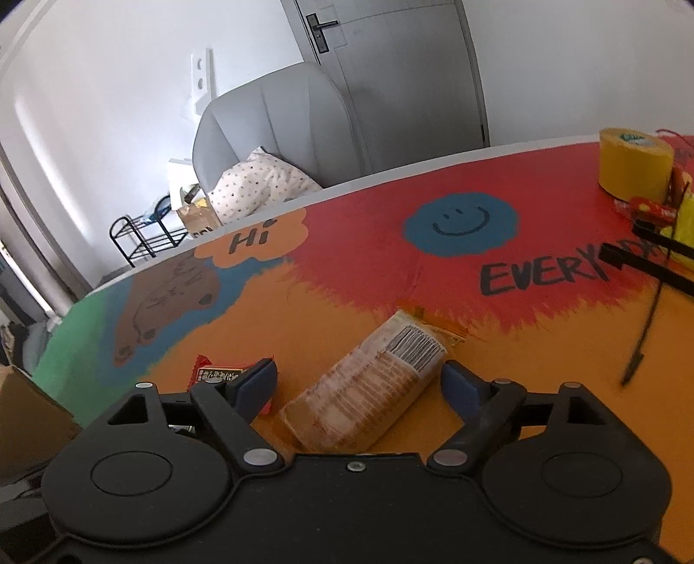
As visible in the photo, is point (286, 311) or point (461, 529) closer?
point (461, 529)

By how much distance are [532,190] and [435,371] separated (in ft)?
0.693

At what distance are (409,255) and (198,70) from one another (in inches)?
71.55

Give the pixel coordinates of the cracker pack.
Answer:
(373, 386)

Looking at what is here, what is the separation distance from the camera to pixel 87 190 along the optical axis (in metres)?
1.747

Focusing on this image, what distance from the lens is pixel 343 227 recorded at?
0.303 meters

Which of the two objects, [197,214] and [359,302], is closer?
[359,302]

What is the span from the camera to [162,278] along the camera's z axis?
14.00 inches

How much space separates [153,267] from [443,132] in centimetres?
173.8

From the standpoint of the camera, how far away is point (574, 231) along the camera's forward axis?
0.677ft

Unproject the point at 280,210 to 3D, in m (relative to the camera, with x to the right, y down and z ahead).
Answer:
(-0.091, -0.091, 0.375)

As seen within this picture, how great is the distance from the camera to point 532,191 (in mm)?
259

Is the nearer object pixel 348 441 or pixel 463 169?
pixel 348 441

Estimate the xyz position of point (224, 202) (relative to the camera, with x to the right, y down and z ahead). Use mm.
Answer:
(-348, -218, 782)

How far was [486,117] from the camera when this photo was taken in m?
1.585

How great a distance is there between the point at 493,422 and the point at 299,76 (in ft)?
3.048

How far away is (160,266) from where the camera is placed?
38.7cm

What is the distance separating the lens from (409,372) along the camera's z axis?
0.143 m
